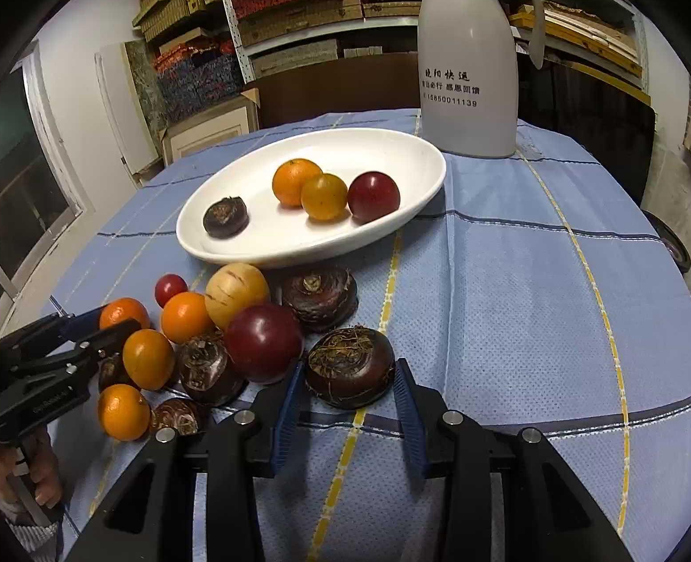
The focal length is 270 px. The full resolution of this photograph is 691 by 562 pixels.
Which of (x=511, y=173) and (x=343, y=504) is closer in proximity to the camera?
(x=343, y=504)

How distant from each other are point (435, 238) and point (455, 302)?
0.062 meters

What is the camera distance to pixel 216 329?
0.150 metres

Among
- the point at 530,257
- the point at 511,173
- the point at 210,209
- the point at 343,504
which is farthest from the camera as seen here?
the point at 511,173

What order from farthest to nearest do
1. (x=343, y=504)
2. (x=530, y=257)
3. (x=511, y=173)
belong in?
(x=511, y=173) > (x=530, y=257) > (x=343, y=504)

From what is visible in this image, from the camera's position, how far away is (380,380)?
0.110m

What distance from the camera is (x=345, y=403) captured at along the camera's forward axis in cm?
11.0

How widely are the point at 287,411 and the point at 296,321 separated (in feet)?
0.172

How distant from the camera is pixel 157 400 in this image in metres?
0.135

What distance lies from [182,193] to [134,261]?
0.171m

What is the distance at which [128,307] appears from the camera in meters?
0.152

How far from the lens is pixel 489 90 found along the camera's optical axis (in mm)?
229

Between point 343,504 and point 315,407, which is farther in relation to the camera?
point 315,407

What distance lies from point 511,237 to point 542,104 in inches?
97.36

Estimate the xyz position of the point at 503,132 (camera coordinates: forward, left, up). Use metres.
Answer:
(0.267, -0.199, 0.192)

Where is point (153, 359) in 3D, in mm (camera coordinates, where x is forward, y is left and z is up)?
(129, 116, -45)

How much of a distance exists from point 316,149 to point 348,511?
0.360 meters

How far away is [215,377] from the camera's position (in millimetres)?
121

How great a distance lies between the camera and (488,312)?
14.2 cm

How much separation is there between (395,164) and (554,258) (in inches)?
7.32

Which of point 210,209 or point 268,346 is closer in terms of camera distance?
point 268,346

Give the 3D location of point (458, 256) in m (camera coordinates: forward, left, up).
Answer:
(0.177, -0.078, 0.018)

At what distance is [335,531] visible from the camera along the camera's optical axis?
0.078 metres
